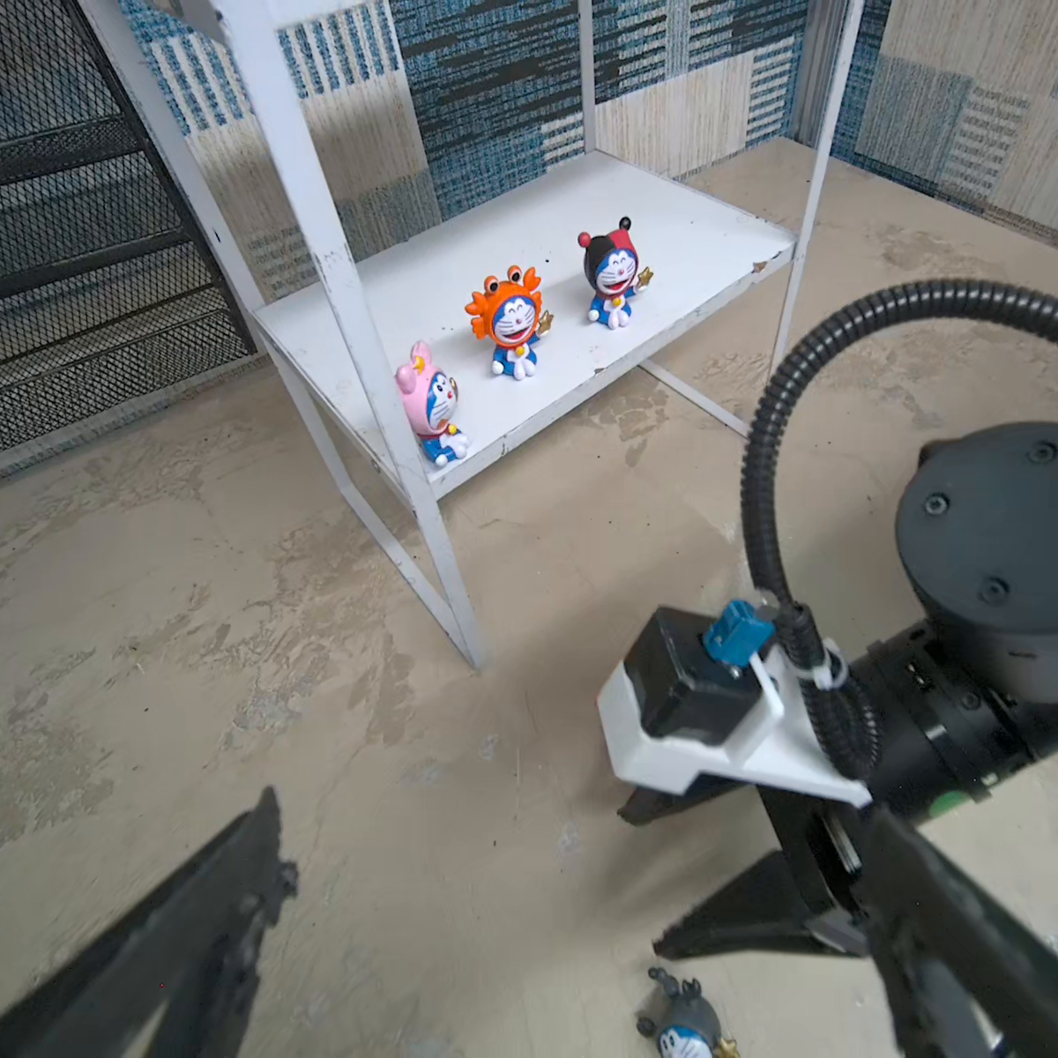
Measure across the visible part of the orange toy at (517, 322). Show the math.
Actual size ~ 3.3 cm
Opposite edges: (480, 337), (543, 312)
Size in the image = sqrt((543 - 480)**2 + (337 - 312)**2) = 68 px
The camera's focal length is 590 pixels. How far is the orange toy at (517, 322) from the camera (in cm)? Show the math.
Distance = focal length * actual size / size in the image = 590 * 3.3 / 68 = 28.6 cm
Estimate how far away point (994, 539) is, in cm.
15.0
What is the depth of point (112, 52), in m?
0.273
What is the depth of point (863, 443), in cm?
49.1
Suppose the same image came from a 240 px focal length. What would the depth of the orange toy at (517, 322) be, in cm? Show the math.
Distance = focal length * actual size / size in the image = 240 * 3.3 / 68 = 11.6 cm
